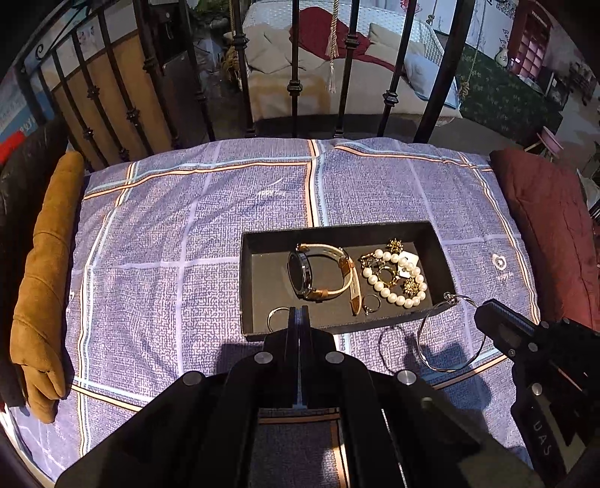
Depth order question: does the surface at (138, 327) come after the surface at (402, 192) going away from the camera? Return a boolean.
False
Depth order question: does the surface at (405, 255) come after the surface at (382, 132) going away from the camera? Return a boolean.
False
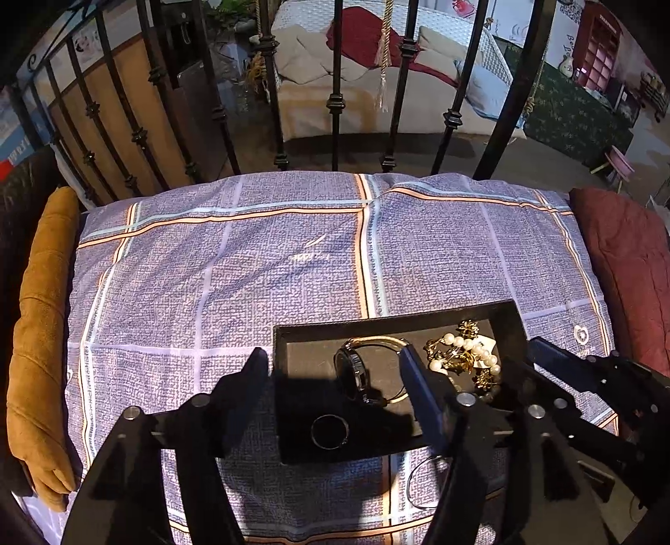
Depth order question: does the surface at (264, 323) come after the surface at (524, 239) going away from the camera? Return a boolean.
False
Depth order question: does the surface at (421, 477) come after the surface at (211, 335) going away from the camera? Return a boolean.
False
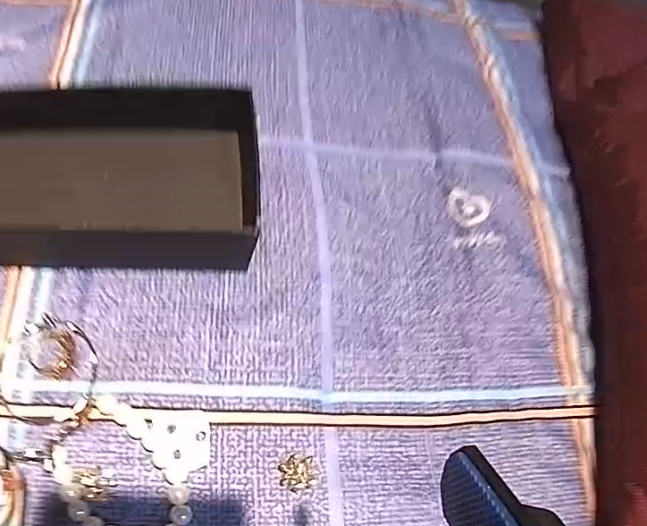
Depth order question: does the surface at (543, 430) come after the surface at (629, 105) going away from the camera? Return a boolean.
False
Depth order question: does the surface at (503, 291) come after the surface at (167, 379) going away from the camera? Return a boolean.
True
